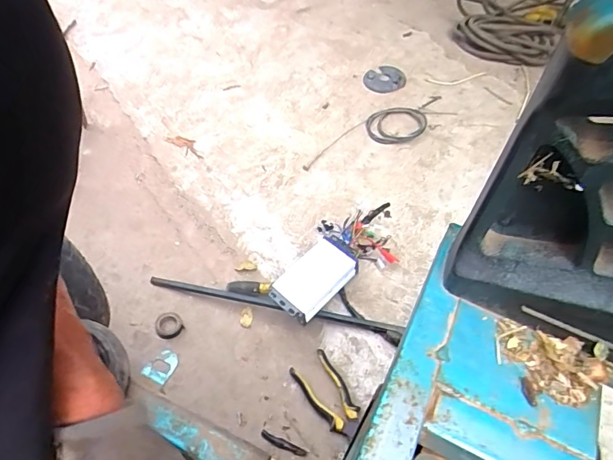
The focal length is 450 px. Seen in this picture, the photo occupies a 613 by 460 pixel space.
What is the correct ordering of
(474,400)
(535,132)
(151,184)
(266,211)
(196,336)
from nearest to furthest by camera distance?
(535,132), (474,400), (196,336), (266,211), (151,184)

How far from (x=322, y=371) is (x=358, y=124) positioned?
64.3cm

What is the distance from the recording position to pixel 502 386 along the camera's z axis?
7.79 inches

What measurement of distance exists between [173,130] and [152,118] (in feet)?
0.362

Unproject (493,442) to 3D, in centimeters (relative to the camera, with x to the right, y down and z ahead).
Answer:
(7.7, 8.7, 18.3)

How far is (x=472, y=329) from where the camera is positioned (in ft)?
0.710

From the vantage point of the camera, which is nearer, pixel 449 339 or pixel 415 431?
pixel 415 431

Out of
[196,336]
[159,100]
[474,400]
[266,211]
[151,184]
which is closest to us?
[474,400]

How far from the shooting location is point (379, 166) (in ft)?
3.486

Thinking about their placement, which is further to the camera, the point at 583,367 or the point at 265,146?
the point at 265,146

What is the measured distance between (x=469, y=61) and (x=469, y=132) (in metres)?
0.353

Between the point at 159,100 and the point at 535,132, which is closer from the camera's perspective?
the point at 535,132

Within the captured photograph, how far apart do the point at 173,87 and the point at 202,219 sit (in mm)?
513

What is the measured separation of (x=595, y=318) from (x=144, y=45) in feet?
5.345

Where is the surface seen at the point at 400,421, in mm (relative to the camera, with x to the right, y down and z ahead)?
(39, 79, 184)

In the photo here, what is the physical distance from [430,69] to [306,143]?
46.8 centimetres

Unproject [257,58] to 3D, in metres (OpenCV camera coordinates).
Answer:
(-0.148, -0.515, 1.346)

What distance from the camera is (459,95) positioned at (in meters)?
1.213

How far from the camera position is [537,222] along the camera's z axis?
20.9 cm

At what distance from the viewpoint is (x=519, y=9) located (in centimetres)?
144.4

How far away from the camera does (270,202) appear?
103.2 cm

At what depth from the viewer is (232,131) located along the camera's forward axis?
1.205 metres

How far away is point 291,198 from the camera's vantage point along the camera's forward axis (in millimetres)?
1037
